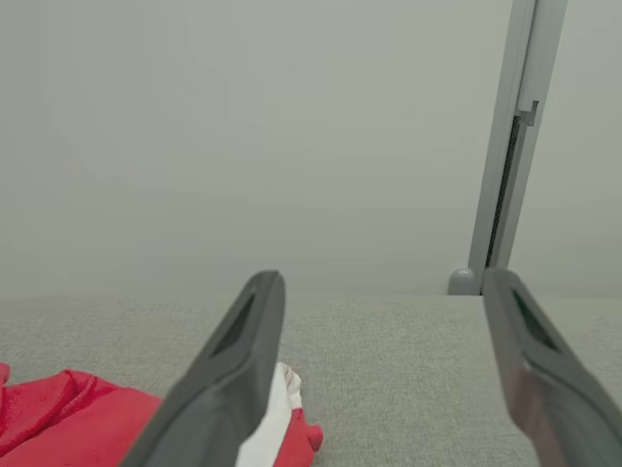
[INFO] the spot at pixel (564, 452) distance from the spot at pixel (464, 104) (cm): 67
[INFO] the spot at pixel (570, 433)–the spot at pixel (253, 344) distance (cm): 5
[INFO] the spot at pixel (350, 331)–the spot at pixel (144, 243) distance (cm): 48
[INFO] the spot at pixel (253, 344) distance from lens (cm): 9
